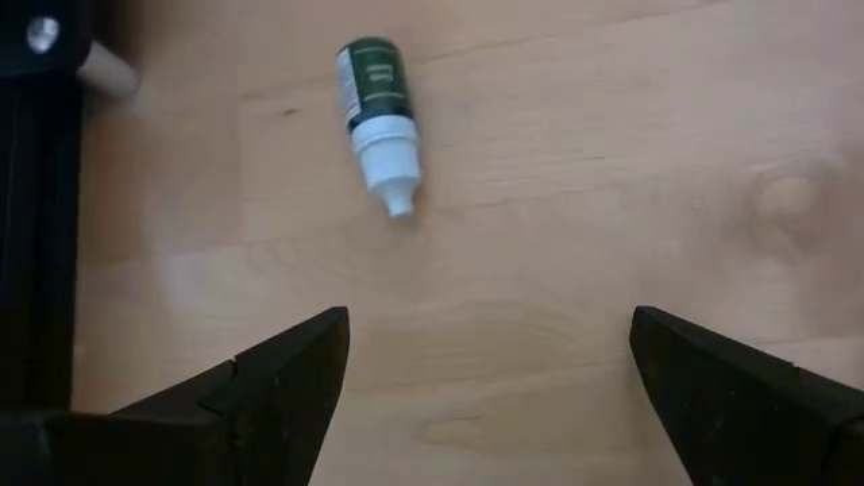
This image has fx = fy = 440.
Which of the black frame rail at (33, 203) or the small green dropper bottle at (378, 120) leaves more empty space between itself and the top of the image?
The black frame rail
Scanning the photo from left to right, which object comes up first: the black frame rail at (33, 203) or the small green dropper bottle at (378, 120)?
The black frame rail
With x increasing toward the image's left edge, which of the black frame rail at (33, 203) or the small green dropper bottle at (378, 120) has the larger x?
The black frame rail
